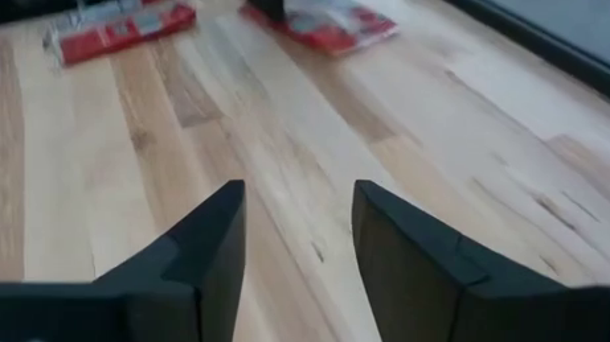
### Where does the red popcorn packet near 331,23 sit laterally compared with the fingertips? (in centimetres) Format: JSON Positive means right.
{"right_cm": 7.2}

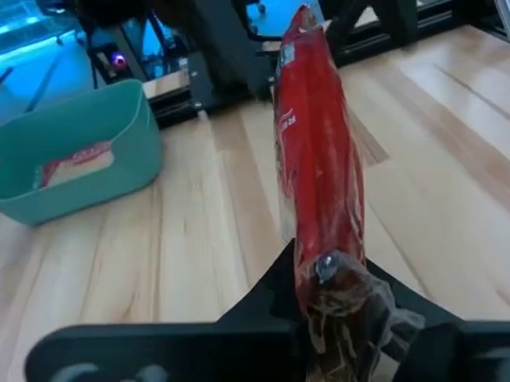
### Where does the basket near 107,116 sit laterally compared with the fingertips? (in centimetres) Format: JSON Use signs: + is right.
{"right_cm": -24.5}

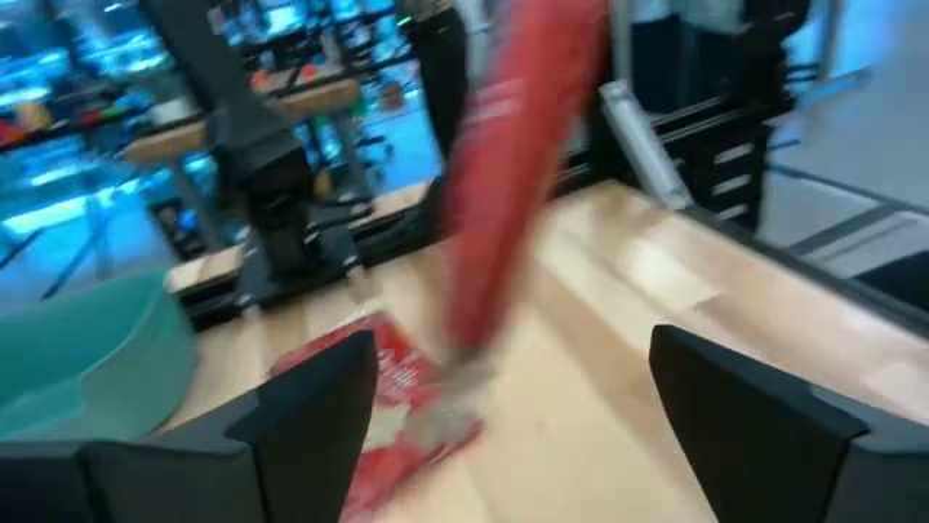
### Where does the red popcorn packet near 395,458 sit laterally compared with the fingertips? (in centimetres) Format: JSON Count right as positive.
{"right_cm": -5.4}

